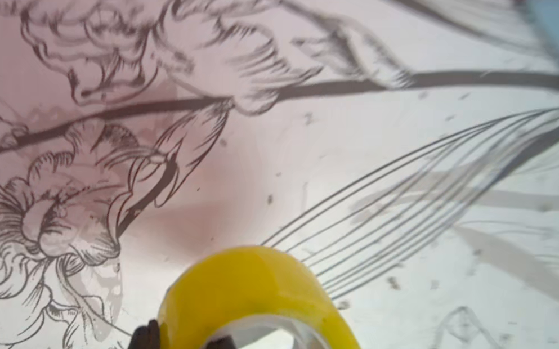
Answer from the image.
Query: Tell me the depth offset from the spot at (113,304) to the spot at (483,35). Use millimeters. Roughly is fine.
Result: It's 26 mm farther away.
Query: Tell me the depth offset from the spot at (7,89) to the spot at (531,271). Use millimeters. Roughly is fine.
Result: It's 72 mm farther away.
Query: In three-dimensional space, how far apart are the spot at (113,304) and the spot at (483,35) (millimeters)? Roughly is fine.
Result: The distance is about 161 mm.
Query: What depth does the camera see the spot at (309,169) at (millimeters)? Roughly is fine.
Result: Estimated at 143 mm.
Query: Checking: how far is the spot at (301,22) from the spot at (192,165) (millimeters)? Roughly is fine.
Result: Approximately 60 mm.
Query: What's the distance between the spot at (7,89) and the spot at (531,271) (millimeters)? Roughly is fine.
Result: About 203 mm apart.
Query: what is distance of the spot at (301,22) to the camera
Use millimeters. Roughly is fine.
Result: The camera is 133 mm from the spot at (301,22).
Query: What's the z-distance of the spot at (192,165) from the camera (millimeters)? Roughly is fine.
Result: The depth is 130 mm.
